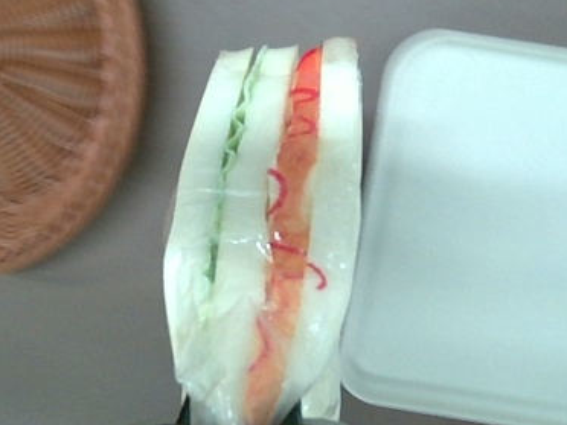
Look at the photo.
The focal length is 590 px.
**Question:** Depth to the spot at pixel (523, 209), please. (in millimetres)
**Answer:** 392 millimeters

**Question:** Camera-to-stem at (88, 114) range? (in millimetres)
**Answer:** not in view

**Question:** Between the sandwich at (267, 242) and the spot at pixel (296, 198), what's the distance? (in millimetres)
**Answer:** 14 millimeters

